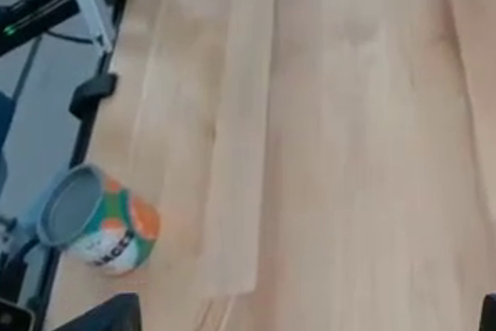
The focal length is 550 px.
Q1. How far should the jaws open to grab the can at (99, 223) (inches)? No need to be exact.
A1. 2 in.

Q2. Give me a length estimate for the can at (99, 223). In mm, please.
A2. 82 mm.

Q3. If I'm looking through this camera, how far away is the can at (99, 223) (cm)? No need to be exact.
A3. 36 cm.

